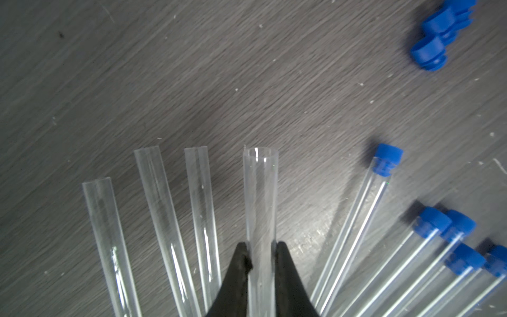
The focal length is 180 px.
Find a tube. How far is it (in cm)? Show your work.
Position in the image: (99, 194)
Edges: (99, 253), (125, 246)
Size in the image = √((125 - 99)² + (253 - 246)²) = 27 px
Actual size ≈ 2.1 cm
Depth = focal length · actual size / size in the image = 180 · 2.1 / 27 = 14.0 cm
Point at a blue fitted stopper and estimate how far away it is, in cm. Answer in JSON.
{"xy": [463, 259], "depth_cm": 13.2}
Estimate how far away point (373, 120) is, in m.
0.132
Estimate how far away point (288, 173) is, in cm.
13.5
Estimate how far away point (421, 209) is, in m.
0.139
